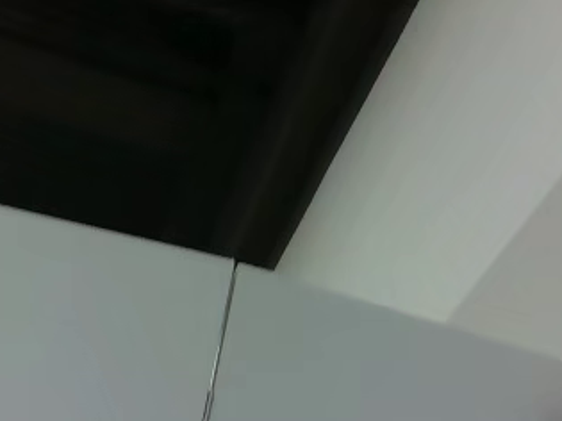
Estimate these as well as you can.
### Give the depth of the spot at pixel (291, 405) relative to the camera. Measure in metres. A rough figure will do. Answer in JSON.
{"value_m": 1.01}

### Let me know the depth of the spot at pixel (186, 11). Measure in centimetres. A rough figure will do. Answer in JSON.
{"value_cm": 402}

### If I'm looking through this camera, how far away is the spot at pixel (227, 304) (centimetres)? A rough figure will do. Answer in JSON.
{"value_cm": 105}

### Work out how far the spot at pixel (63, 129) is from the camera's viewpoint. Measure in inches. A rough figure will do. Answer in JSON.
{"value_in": 175}

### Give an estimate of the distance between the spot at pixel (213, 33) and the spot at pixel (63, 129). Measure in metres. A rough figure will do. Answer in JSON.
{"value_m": 0.81}

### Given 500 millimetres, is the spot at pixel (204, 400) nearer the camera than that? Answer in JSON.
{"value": false}

